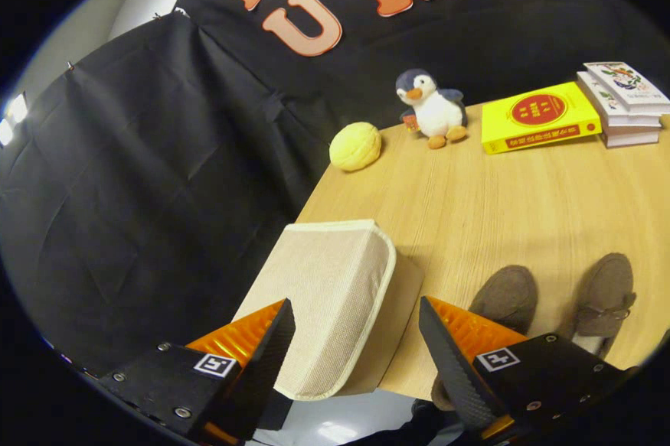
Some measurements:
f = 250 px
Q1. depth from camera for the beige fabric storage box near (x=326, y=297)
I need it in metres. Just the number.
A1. 0.257

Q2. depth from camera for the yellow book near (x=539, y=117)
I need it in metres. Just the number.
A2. 0.389

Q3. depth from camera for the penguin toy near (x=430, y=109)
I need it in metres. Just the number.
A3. 0.569

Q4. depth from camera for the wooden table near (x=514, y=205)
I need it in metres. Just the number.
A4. 0.379

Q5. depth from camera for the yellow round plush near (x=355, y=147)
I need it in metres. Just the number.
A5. 0.692

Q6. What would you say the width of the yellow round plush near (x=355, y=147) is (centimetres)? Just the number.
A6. 17.1

